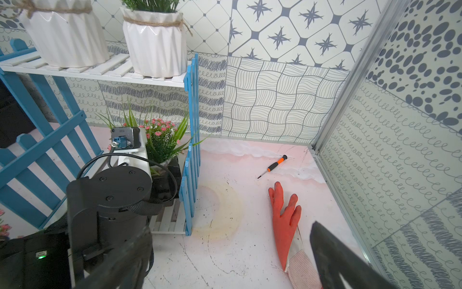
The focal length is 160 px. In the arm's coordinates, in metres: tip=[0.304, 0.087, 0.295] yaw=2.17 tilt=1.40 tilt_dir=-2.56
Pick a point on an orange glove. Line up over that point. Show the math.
Orange glove: at (284, 217)
Going straight down, the gripper lands: below the picture
Gap right in the picture ≈ 0.154 m
Gap up in the picture ≈ 0.161 m
Picture right, in the arm's axes = (cos(yaw), sin(yaw)) = (cos(2.17), sin(2.17)) = (-0.564, 0.826)
Picture up, in the arm's axes = (-sin(yaw), cos(yaw)) = (-0.826, -0.564)
Move = gap right * picture right + gap up * picture up = 0.154 * (-0.564, 0.826) + 0.161 * (-0.826, -0.564) = (-0.220, 0.036) m
New position = tip + move = (0.304, 0.087) + (-0.220, 0.036) = (0.084, 0.123) m
Length of the move = sqrt((-0.220)^2 + 0.036^2) = 0.223 m
Already lined up (within 0.02 m)? 0.223 >= 0.02, so no
